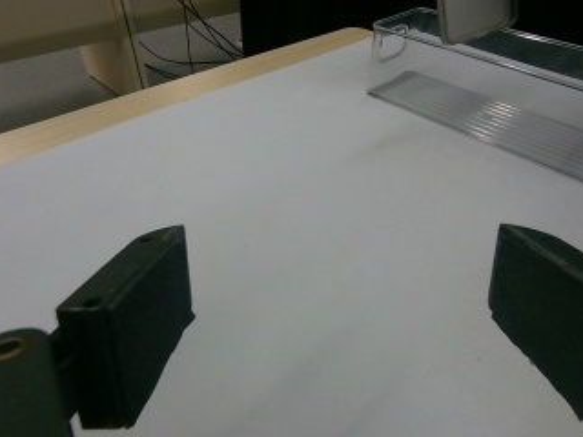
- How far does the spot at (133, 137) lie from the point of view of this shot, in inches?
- 14.3 inches
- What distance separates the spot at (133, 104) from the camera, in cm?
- 45.4 centimetres
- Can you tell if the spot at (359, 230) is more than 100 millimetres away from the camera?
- yes
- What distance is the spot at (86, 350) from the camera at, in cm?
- 6.7 centimetres
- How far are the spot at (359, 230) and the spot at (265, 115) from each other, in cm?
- 18.4 centimetres
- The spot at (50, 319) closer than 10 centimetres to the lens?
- no
